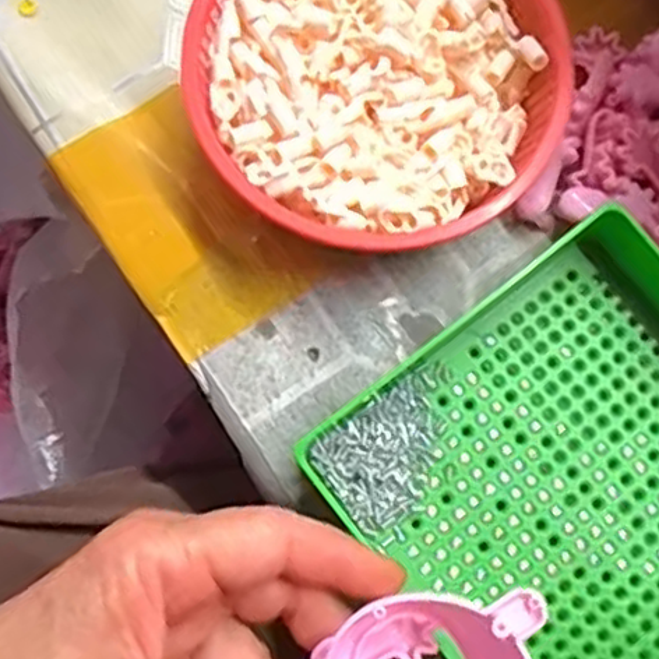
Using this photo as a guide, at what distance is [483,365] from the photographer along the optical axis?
0.32 metres

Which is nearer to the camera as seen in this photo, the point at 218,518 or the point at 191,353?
the point at 218,518

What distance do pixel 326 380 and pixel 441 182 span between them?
0.282 feet

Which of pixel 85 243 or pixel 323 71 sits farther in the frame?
pixel 85 243

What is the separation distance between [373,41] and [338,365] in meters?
0.12

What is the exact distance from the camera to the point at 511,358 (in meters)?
0.32

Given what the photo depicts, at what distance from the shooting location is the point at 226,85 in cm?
30.3

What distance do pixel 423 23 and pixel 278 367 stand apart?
0.14m

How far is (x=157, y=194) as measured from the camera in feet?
1.10

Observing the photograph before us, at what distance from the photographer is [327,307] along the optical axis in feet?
1.09

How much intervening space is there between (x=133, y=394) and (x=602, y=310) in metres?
0.38

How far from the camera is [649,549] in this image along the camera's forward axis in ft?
1.02

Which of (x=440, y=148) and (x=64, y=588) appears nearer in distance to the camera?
(x=64, y=588)

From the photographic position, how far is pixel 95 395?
1.842 feet

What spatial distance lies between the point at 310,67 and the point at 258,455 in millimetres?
143

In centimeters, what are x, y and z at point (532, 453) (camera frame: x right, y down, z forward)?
(7.5, 4.5, 31.6)

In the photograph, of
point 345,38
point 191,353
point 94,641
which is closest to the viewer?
point 94,641

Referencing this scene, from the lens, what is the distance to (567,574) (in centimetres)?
30.7

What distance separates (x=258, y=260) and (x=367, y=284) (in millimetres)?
43

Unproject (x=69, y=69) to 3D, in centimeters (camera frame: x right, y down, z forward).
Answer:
(-10.7, -10.7, 35.2)

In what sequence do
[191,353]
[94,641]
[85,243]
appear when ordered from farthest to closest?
[85,243] → [191,353] → [94,641]

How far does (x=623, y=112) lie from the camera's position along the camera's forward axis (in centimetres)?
33.0

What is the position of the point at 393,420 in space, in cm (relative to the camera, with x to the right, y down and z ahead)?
(2.3, 3.3, 31.0)
